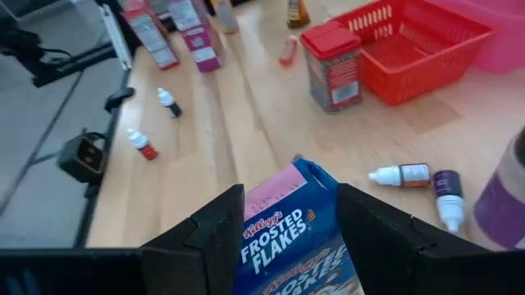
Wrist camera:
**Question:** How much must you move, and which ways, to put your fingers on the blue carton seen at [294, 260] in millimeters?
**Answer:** Right: 1 mm, down: 17 mm, back: 20 mm.

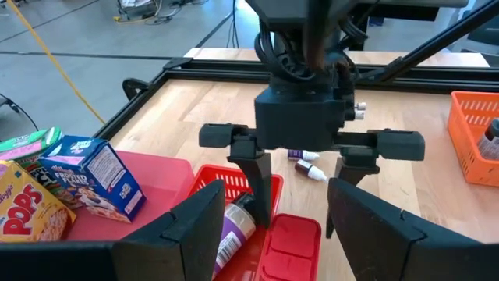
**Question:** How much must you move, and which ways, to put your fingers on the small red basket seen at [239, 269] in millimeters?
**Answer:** Left: 24 mm, down: 181 mm, forward: 127 mm.

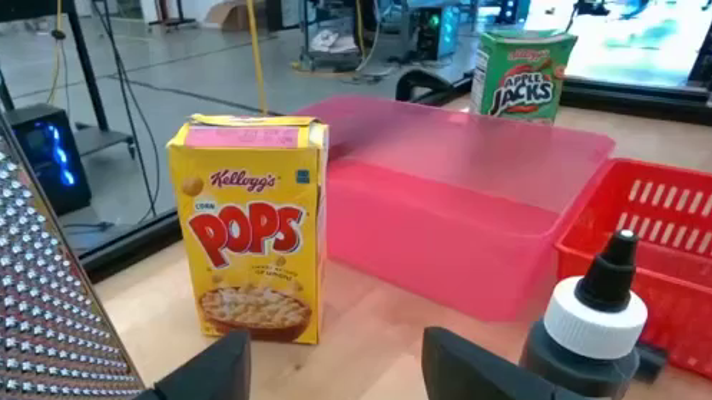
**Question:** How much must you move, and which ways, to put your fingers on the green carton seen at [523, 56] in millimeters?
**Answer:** Right: 190 mm, up: 87 mm, forward: 337 mm.

